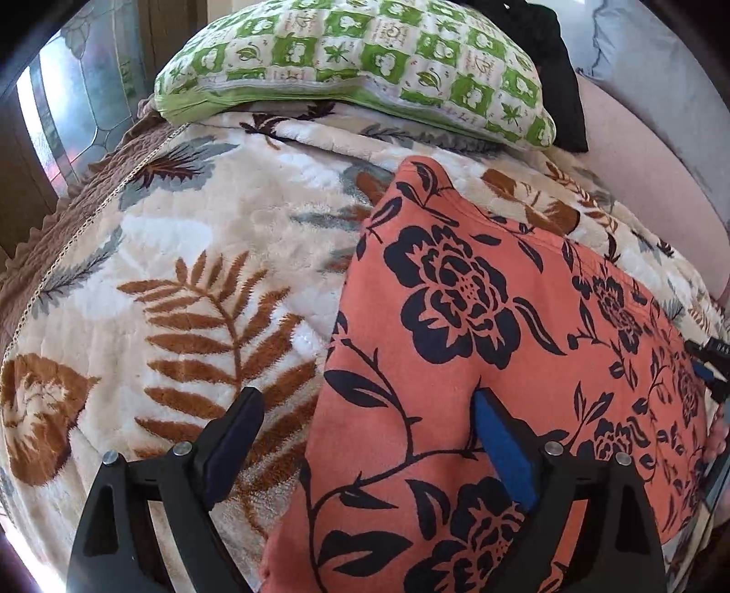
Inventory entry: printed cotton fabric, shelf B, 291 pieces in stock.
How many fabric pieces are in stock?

There are 291 pieces in stock.

How far away does the surface at (227, 385) sit from the point where this was shot, in m?

Roughly 0.125 m from the viewpoint.

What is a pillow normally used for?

It is normally used to support the head while resting or sleeping.

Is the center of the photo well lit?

Yes, the center is bright enough to see the fabric patterns clearly.

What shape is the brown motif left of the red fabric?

A fern-like leaf

